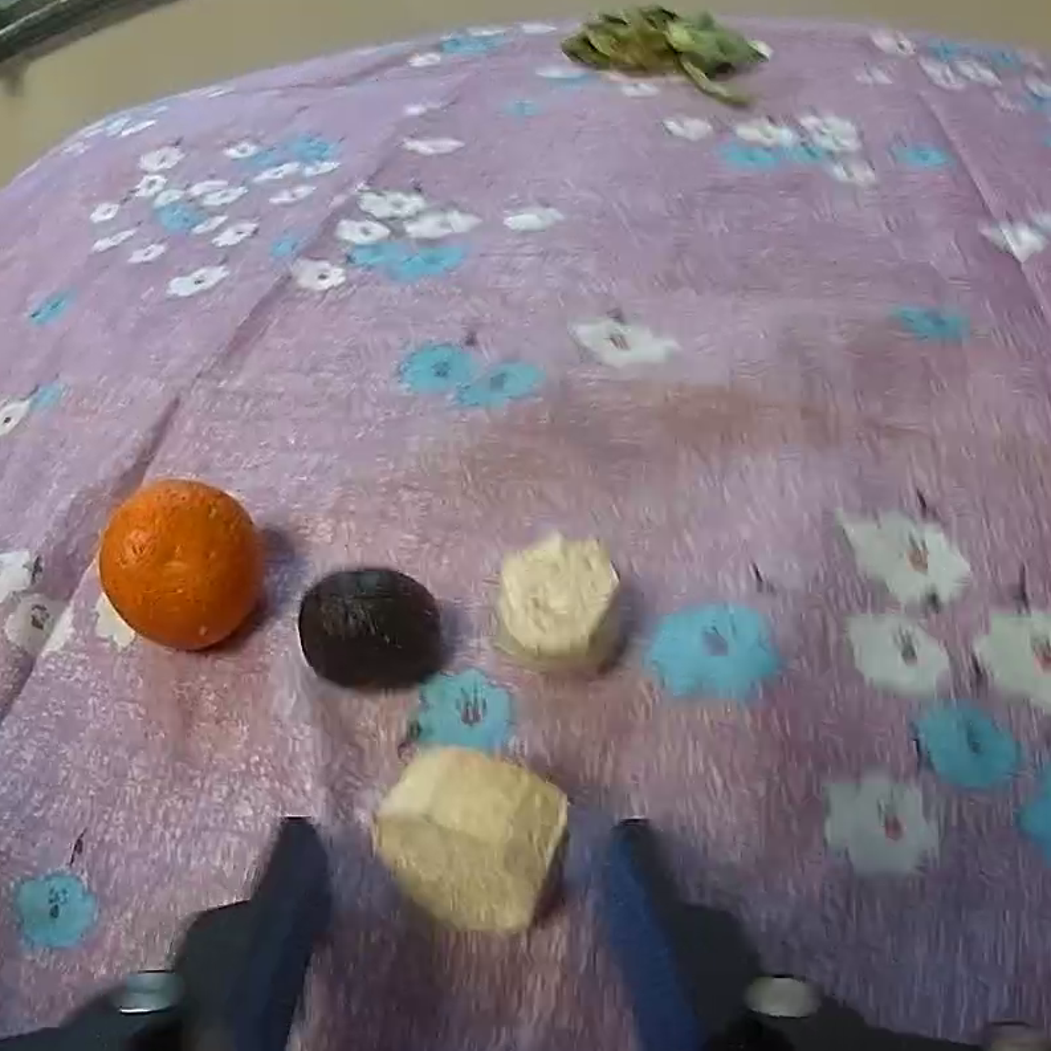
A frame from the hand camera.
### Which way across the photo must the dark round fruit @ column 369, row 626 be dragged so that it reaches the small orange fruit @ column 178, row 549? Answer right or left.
left

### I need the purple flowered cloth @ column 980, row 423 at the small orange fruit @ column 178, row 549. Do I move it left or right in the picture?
left

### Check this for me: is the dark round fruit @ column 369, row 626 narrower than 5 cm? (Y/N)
Y

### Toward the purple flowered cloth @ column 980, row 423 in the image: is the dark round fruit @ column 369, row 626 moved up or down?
up

